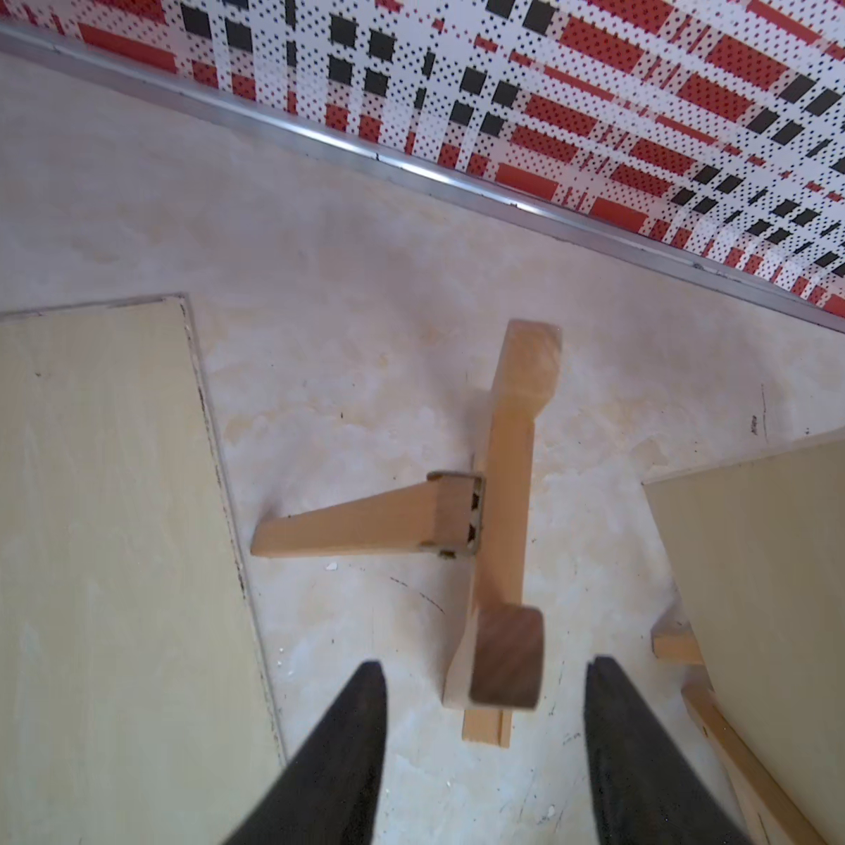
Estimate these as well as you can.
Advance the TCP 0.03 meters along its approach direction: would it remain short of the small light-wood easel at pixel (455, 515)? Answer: Yes.
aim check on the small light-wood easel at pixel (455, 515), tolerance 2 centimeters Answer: Yes.
